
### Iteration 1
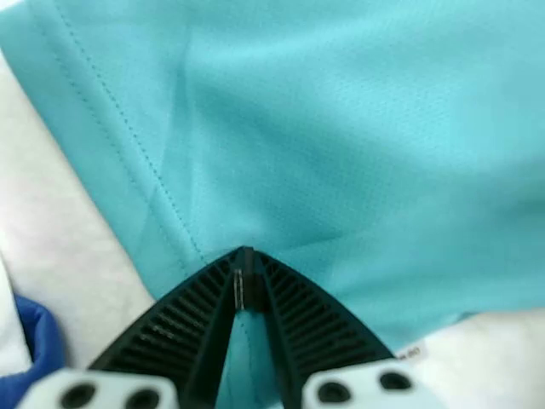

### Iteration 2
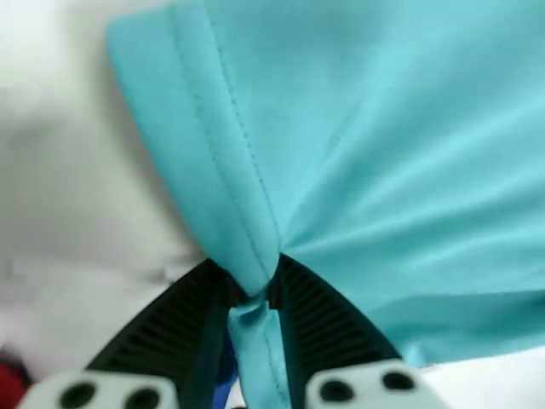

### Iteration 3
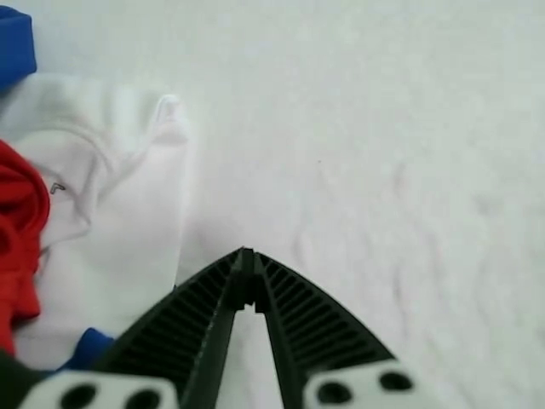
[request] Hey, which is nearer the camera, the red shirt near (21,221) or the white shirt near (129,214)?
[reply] the red shirt
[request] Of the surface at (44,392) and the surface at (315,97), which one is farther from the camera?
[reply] the surface at (315,97)
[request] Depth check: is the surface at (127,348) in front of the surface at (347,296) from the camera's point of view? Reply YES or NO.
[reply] YES
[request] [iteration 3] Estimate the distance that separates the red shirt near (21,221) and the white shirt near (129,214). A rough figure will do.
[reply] approx. 35 mm
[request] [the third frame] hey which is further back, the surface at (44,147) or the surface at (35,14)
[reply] the surface at (35,14)
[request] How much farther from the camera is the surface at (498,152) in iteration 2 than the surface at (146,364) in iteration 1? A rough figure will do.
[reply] 35 mm
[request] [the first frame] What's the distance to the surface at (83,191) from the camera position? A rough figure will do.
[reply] approx. 125 mm
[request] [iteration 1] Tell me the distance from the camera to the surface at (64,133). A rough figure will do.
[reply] approx. 122 mm
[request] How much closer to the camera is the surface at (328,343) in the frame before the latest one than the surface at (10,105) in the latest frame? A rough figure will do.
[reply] 63 mm
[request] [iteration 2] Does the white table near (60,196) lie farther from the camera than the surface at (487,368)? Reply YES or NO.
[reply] NO
